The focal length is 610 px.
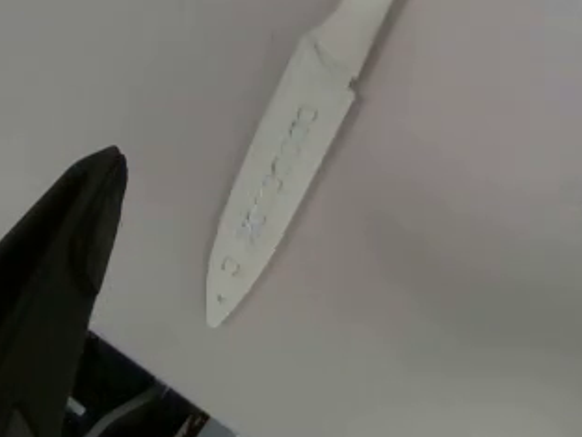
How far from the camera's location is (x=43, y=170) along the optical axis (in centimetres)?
23.7

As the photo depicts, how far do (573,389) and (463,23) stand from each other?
134 mm

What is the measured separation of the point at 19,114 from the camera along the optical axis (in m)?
0.235

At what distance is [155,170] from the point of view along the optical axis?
0.228m

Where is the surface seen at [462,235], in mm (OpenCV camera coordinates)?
(60, 6, 213)

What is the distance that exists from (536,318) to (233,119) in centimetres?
12.9

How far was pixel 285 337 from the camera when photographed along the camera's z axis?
227 mm

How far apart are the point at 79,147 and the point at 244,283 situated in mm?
81

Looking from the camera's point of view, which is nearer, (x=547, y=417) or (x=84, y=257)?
(x=84, y=257)

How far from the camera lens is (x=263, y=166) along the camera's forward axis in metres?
0.218

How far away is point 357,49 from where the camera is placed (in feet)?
0.680

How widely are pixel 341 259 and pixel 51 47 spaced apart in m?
0.135

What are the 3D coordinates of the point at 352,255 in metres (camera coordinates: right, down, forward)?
(0.022, 0.013, 0.220)

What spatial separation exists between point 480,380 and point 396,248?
2.19 inches

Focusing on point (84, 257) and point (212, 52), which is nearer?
point (84, 257)

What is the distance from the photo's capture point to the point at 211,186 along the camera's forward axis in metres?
0.225

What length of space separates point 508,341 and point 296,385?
7.8 centimetres

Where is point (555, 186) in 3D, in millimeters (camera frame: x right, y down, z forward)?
(91, -11, 205)

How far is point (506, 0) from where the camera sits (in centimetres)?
20.1

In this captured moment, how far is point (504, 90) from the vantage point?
204 millimetres
